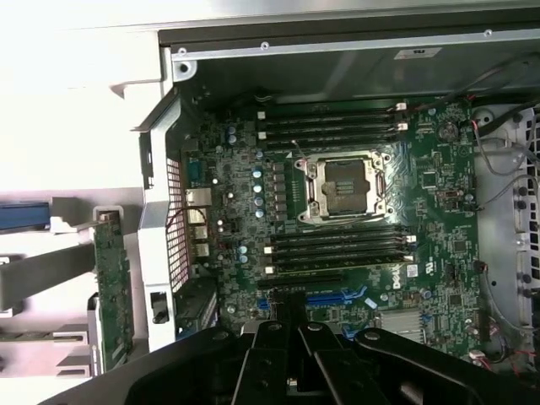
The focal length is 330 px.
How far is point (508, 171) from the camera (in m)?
0.36
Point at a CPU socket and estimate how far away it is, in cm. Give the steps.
Pixel: (346, 186)
Edges: (306, 190), (384, 184)
Span in the image = √((384 − 306)² + (190 − 184)²) = 78 px
True span ≈ 8.3 cm
Distance from the camera = focal length × true span / span in the image = 330 × 8.3 / 78 = 35.1 cm
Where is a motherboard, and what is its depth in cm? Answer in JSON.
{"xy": [340, 202], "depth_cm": 34.8}
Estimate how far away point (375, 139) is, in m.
0.35
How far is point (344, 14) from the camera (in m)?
0.20
